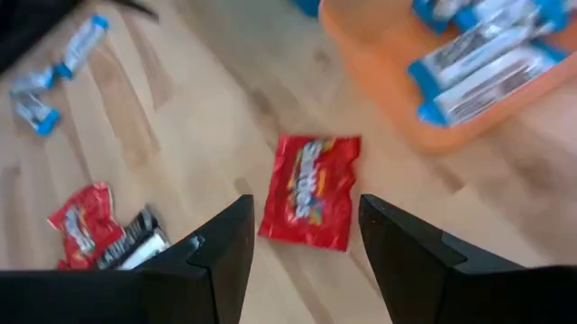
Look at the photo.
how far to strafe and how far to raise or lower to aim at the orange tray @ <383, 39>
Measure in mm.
Right 68 millimeters; up 64 millimeters
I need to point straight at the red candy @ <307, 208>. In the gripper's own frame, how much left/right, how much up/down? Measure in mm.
Right 4 millimeters; down 48 millimeters
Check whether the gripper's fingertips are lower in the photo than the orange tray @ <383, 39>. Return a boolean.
True
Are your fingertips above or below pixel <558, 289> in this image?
Above
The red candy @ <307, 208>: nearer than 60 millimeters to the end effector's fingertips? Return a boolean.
False
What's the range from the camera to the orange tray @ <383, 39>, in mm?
239 millimeters
